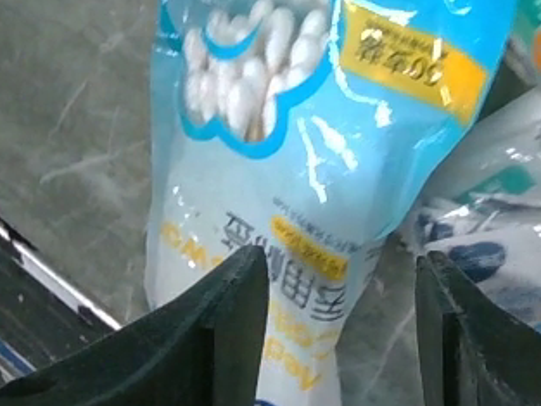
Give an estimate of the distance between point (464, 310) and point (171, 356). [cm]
4.3 cm.
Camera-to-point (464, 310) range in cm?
10.0 cm.
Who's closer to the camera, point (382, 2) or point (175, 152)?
Point (382, 2).
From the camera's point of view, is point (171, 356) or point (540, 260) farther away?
Point (540, 260).
